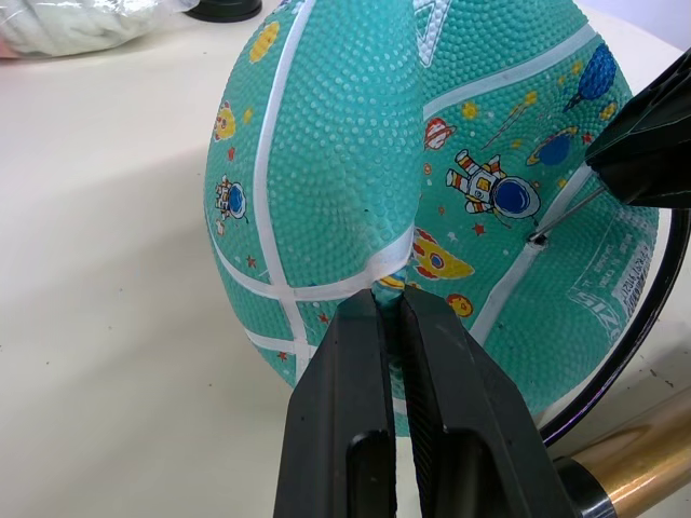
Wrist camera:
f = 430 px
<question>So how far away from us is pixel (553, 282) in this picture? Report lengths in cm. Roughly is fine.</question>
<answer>The camera is 15 cm from pixel (553, 282).</answer>
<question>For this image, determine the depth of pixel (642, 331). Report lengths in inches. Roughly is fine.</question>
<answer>7 in.</answer>
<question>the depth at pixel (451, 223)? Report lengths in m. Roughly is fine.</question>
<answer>Its depth is about 0.17 m.</answer>
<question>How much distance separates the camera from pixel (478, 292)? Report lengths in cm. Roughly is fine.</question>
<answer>Estimated at 16 cm.</answer>
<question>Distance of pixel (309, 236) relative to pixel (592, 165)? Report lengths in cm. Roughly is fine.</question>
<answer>Best guess: 9 cm.</answer>
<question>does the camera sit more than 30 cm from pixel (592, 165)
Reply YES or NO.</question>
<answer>NO</answer>
